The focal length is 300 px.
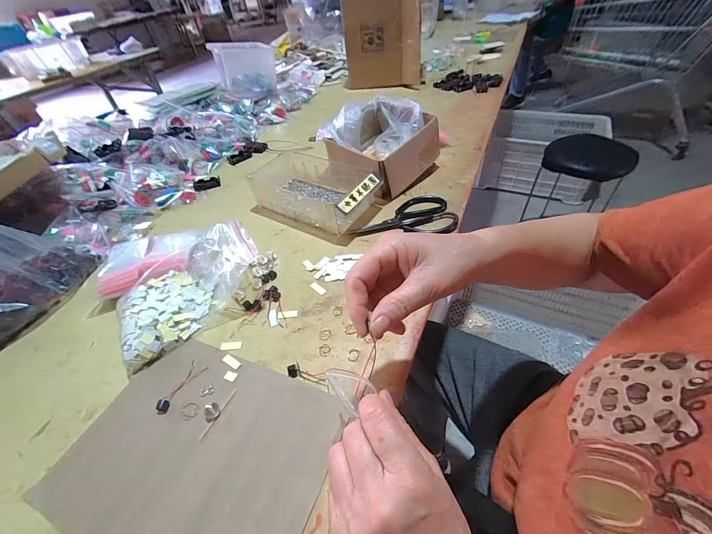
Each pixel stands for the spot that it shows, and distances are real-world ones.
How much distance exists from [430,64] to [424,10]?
2.237ft

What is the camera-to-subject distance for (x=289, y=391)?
0.346 m

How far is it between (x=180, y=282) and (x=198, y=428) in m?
0.222

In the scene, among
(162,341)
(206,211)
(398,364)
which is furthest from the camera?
(206,211)

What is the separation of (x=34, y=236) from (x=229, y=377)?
43.7cm

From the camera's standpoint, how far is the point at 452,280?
226mm

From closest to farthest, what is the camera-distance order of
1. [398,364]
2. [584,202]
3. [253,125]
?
[398,364] < [253,125] < [584,202]

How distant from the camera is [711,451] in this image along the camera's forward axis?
176 millimetres

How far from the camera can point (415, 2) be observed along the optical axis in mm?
905

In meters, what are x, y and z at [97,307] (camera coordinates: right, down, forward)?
(-0.418, 0.065, 0.486)

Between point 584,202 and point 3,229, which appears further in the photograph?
point 584,202

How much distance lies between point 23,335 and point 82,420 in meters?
0.227

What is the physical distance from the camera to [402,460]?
0.588ft

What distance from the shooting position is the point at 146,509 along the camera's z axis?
0.285 meters

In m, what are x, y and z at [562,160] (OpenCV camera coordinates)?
(0.789, -0.407, 1.150)

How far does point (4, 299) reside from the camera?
1.445 feet

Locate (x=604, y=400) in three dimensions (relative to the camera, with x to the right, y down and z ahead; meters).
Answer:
(0.215, 0.115, 0.260)

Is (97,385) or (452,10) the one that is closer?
(97,385)

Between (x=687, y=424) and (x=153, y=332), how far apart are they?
0.530 meters

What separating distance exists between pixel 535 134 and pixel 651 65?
78.7cm

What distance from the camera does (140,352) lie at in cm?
38.6

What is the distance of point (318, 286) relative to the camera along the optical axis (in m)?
0.458

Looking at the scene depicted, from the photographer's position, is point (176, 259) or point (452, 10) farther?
point (452, 10)
